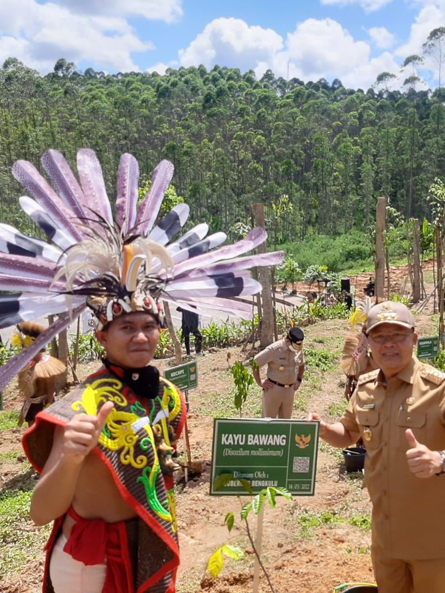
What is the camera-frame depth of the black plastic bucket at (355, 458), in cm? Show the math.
Edge pixels: (354, 447), (354, 472)
Actual size across the line of sight ≈ 25.7 cm
Size in pixels = 472 - 447 = 25 px
Focal length ≈ 520 px
Depth = focal length * actual size / size in pixels = 520 * 25.7 / 25 = 534.6 cm
